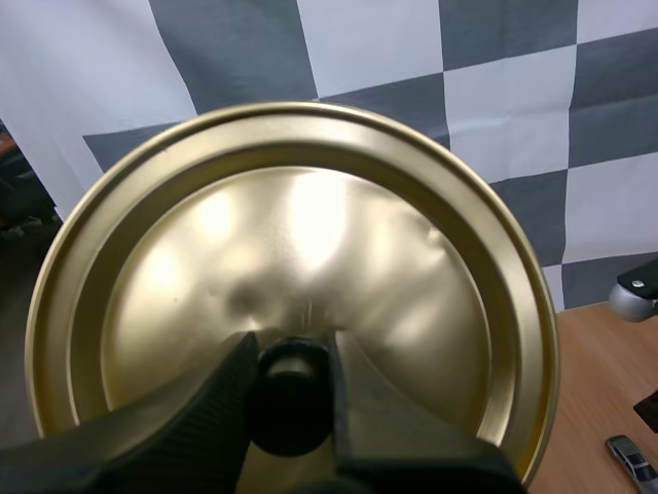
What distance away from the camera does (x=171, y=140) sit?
0.439ft

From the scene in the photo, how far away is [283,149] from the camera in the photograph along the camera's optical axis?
5.42 inches

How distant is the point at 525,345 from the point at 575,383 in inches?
19.59

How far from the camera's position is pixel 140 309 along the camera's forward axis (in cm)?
14.3

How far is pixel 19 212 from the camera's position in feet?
8.21

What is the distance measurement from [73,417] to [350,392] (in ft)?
0.37

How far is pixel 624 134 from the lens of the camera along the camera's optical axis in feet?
1.70

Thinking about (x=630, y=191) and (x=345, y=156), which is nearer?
(x=345, y=156)

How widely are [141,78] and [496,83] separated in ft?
1.42

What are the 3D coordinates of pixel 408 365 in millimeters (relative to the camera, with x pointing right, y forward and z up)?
(25, 139, -42)

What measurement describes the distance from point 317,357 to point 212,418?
39 mm

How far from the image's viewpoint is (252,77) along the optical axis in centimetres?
48.2

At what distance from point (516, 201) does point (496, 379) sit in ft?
1.59

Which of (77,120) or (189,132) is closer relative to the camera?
(189,132)

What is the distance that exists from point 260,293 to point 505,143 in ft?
1.61

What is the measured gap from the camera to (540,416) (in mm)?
133

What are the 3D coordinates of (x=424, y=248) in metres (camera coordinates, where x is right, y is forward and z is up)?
(0.031, 0.141, -0.001)

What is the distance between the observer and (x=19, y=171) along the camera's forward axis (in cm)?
258.8

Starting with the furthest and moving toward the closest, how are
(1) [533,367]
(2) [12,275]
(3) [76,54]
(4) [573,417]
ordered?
(2) [12,275], (4) [573,417], (3) [76,54], (1) [533,367]

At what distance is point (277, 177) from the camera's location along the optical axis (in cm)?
14.2

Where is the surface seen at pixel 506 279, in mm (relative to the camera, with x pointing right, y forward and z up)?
(57, 133, -11)

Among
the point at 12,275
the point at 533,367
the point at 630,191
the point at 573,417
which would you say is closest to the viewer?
the point at 533,367
